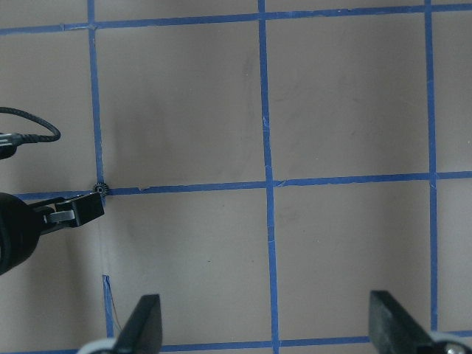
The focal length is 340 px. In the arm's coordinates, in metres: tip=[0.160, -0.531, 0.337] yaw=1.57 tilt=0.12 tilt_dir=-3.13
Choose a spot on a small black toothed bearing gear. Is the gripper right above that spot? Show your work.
Small black toothed bearing gear: at (100, 186)
Going straight down, the gripper lands at: (247, 219)
Gap right in the picture ≈ -0.212 m
Gap up in the picture ≈ 0.053 m
Picture right, in the arm's axes = (cos(yaw), sin(yaw)) = (cos(1.57), sin(1.57)) = (0.001, 1.000)
Picture up, in the arm's axes = (-sin(yaw), cos(yaw)) = (-1.000, 0.001)
Move = gap right * picture right + gap up * picture up = -0.212 * (0.001, 1.000) + 0.053 * (-1.000, 0.001) = (-0.053, -0.212) m
Goal = tip + move = (0.160, -0.531) + (-0.053, -0.212) = (0.107, -0.743) m
Distance to move = sqrt((-0.053)^2 + (-0.212)^2) = 0.219 m
Lined up (within 0.02 m)? 0.219 >= 0.02, so no
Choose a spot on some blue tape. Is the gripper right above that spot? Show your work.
Blue tape: at (107, 287)
Going straight down, the gripper lands at: (247, 219)
Gap right in the picture ≈ -0.210 m
Gap up in the picture ≈ -0.099 m
Picture right, in the arm's axes = (cos(yaw), sin(yaw)) = (cos(1.57), sin(1.57)) = (0.001, 1.000)
Picture up, in the arm's axes = (-sin(yaw), cos(yaw)) = (-1.000, 0.001)
Move = gap right * picture right + gap up * picture up = -0.210 * (0.001, 1.000) + (-0.099) * (-1.000, 0.001) = (0.099, -0.210) m
Goal = tip + move = (0.160, -0.531) + (0.099, -0.210) = (0.259, -0.741) m
Distance to move = sqrt(0.099^2 + (-0.210)^2) = 0.232 m
Lined up (within 0.02 m)? 0.232 >= 0.02, so no
